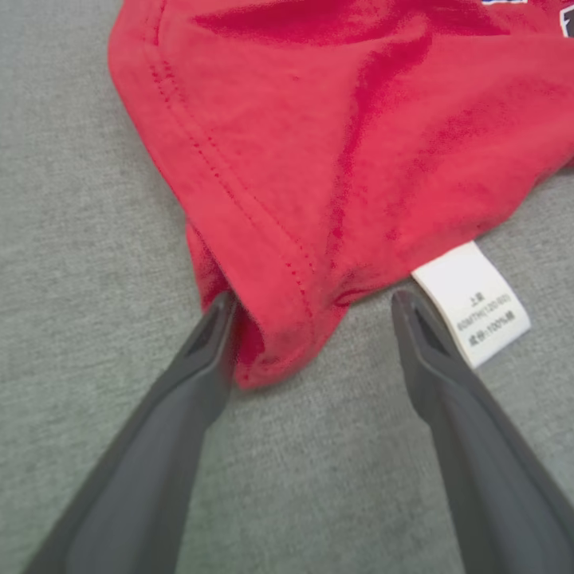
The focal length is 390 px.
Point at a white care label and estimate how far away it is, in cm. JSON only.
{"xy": [473, 303], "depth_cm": 11.3}
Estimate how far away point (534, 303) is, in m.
0.118
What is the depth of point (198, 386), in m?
0.075
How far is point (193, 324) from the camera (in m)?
0.105
